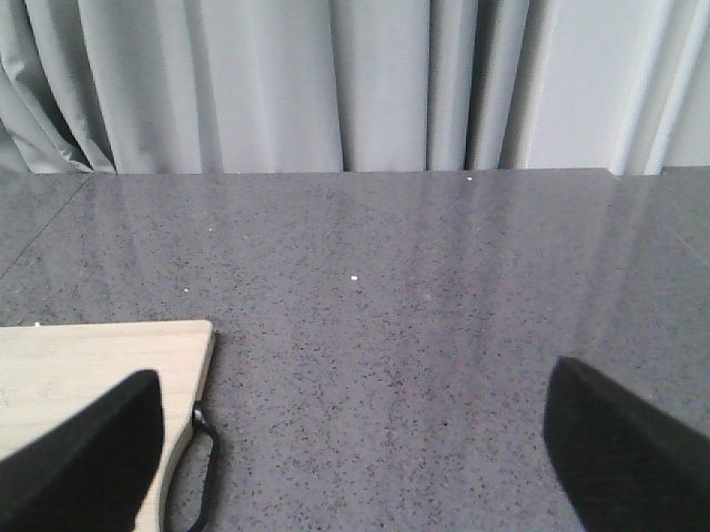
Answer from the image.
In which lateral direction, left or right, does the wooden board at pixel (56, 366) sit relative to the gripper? I'd say left.
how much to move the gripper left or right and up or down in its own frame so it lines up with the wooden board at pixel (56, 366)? It's 0.210 meters left and 0.137 meters down in the gripper's frame.
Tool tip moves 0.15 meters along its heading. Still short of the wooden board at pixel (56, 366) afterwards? yes
